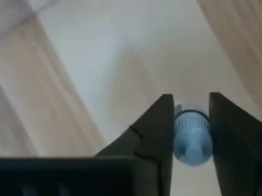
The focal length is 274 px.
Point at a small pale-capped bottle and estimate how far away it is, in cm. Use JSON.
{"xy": [192, 141], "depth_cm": 8.6}
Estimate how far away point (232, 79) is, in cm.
15.6
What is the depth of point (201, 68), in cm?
15.7
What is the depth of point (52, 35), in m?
0.164
